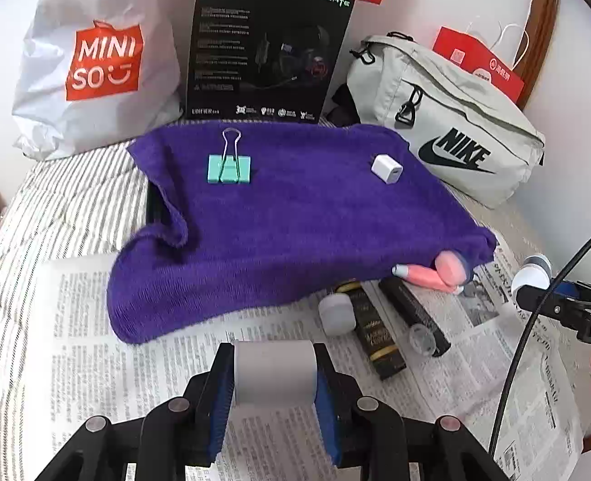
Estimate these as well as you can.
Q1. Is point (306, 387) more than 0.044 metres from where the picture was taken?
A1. Yes.

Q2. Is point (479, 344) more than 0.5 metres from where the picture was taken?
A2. No.

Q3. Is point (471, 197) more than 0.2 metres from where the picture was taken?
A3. Yes.

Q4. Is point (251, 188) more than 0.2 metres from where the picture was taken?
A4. Yes.

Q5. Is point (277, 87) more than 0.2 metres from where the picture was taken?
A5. Yes.

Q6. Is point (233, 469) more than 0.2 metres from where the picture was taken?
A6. No.

